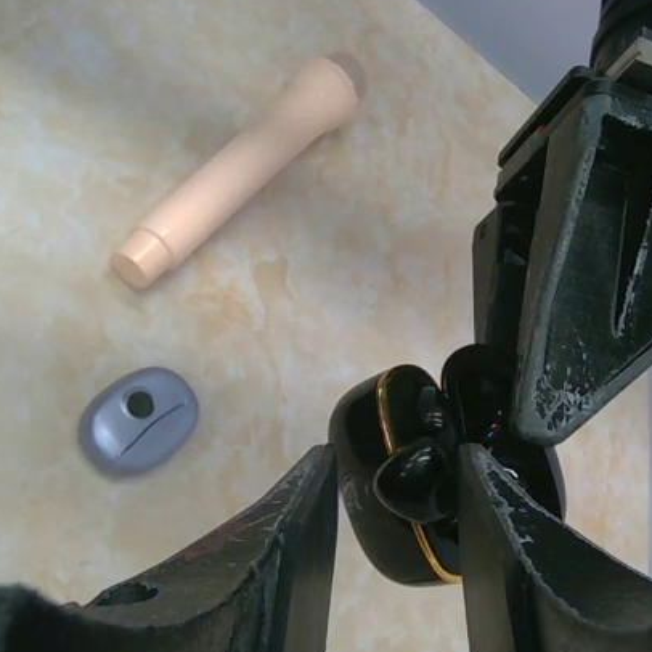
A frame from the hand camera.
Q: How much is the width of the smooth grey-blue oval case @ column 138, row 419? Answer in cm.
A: about 6.1cm
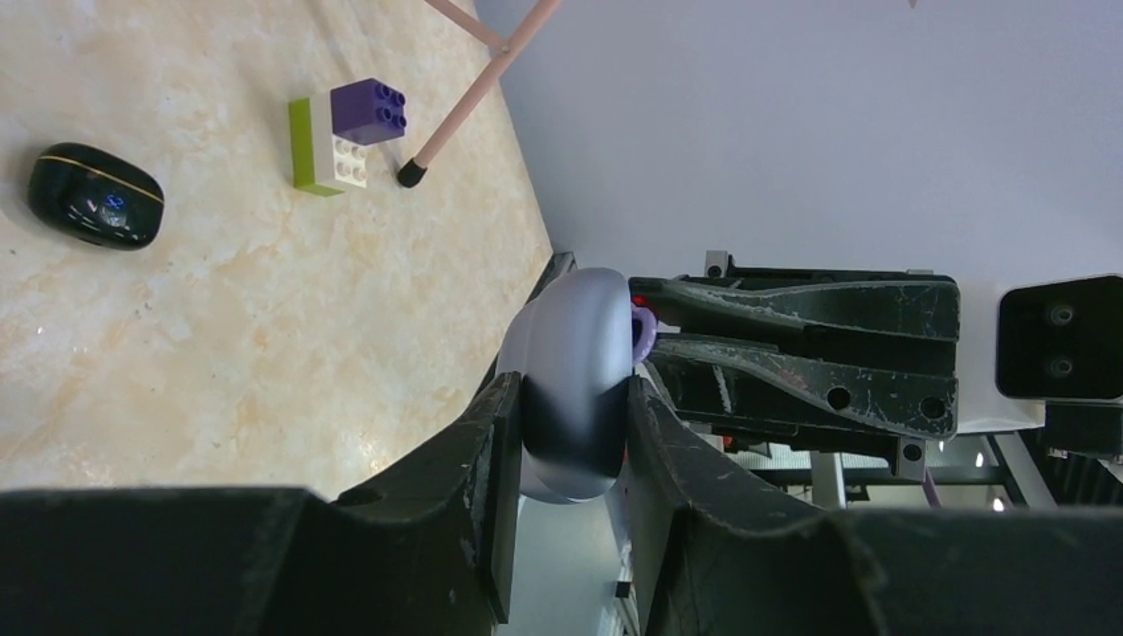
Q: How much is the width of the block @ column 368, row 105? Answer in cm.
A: about 5.0cm
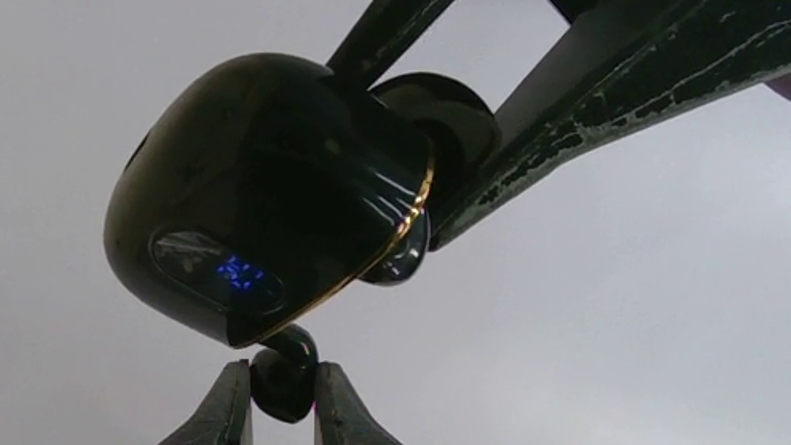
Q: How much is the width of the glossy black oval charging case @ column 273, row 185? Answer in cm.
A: about 4.0cm
